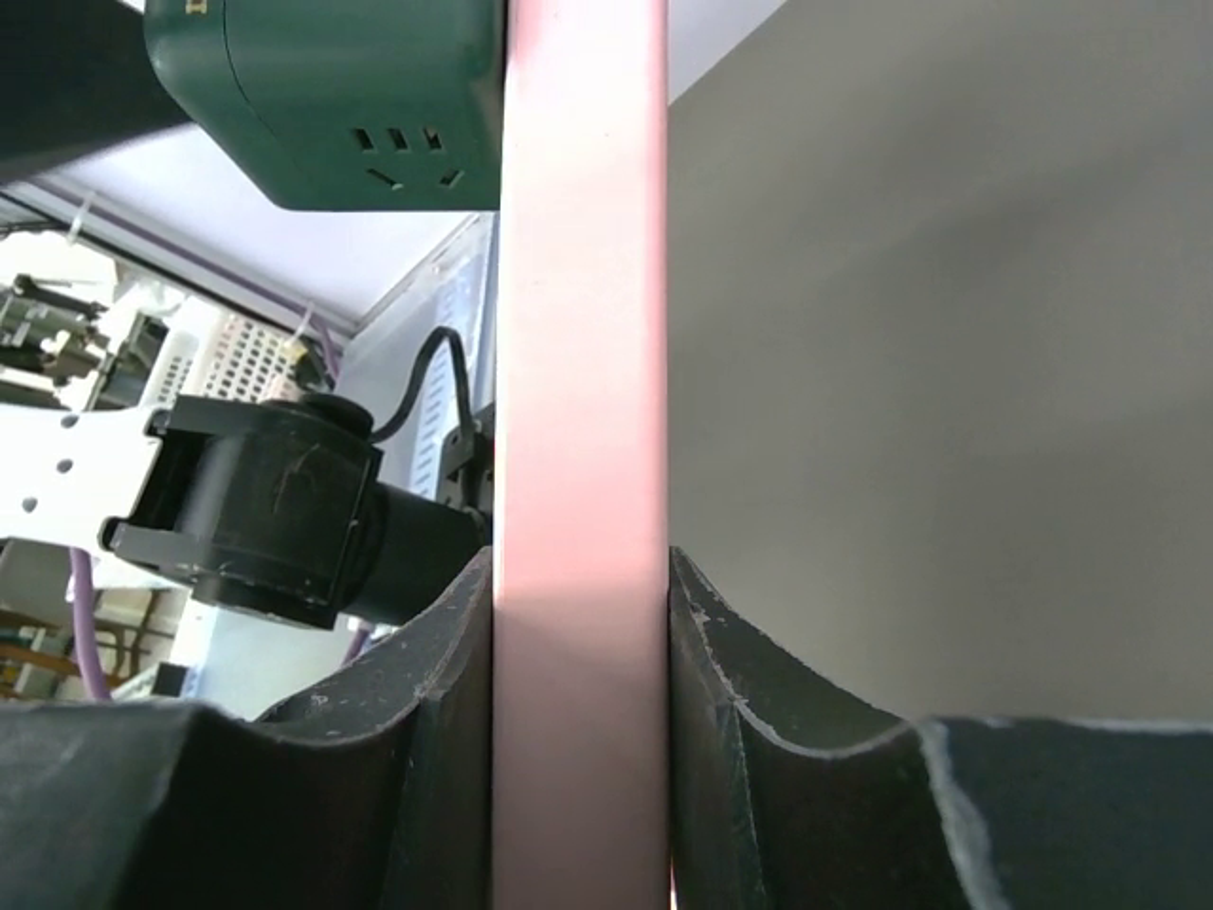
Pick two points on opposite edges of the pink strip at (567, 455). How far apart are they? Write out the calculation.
Physical span ≈ 2.5 cm
Endpoints: (497, 455), (664, 455)
Span in the image = 664 - 497 = 167 px
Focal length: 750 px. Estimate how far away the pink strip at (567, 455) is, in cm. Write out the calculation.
Depth = focal length * physical span / span in the image = 750 * 2.5 / 167 = 11.2 cm
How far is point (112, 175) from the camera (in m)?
0.552
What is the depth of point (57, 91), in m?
0.172
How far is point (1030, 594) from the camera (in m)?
0.184
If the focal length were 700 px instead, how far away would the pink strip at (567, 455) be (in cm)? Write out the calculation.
Depth = focal length * physical span / span in the image = 700 * 2.5 / 167 = 10.5 cm
